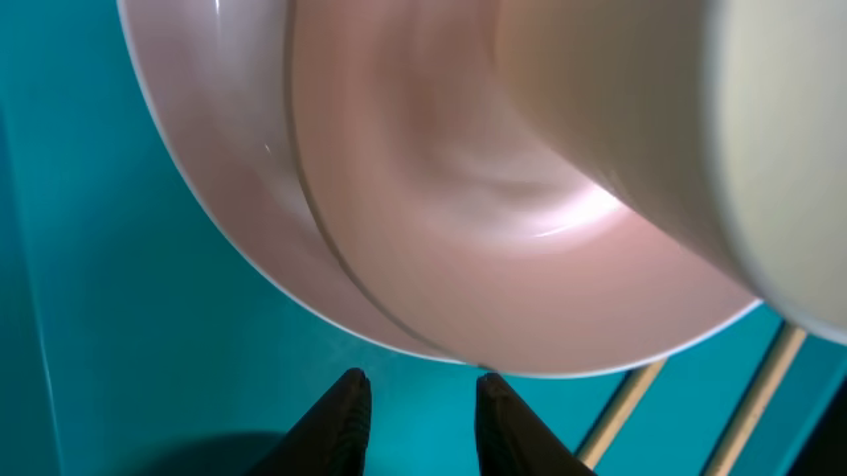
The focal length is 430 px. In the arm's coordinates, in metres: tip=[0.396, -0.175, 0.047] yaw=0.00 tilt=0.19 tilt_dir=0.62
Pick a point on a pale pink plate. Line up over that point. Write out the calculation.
Pale pink plate: pixel (495, 253)
Going straight down, the gripper lands at: (410, 339)
Gap right in the picture ≈ 0.028 m
Gap up in the picture ≈ 0.016 m
Picture right, in the arm's axes = (cos(yaw), sin(yaw)) = (cos(0.00), sin(0.00)) = (1.000, 0.000)
Picture up, in the arm's axes = (-sin(yaw), cos(yaw)) = (0.000, 1.000)
Move = gap right × picture right + gap up × picture up = 0.028 × (1.000, 0.000) + 0.016 × (0.000, 1.000) = (0.028, 0.016) m
Target = tip + move = (0.396, -0.175) + (0.028, 0.016) = (0.424, -0.159) m
Distance to move = √(0.028² + 0.016²) = 0.032 m
Lined up to begin with (within 0.02 m)? 0.032 ≥ 0.02, so no
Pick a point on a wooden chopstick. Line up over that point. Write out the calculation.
Wooden chopstick: pixel (786, 345)
Going straight down, the gripper lands at: (410, 339)
Gap right in the picture ≈ 0.157 m
Gap up in the picture ≈ -0.034 m
Picture right, in the arm's axes = (cos(yaw), sin(yaw)) = (cos(0.00), sin(0.00)) = (1.000, 0.000)
Picture up, in the arm's axes = (-sin(yaw), cos(yaw)) = (0.000, 1.000)
Move = gap right × picture right + gap up × picture up = 0.157 × (1.000, 0.000) + (-0.034) × (0.000, 1.000) = (0.157, -0.034) m
Target = tip + move = (0.396, -0.175) + (0.157, -0.034) = (0.553, -0.209) m
Distance to move = √(0.157² + (-0.034)²) = 0.161 m
Lined up to begin with (within 0.02 m)? 0.161 ≥ 0.02, so no
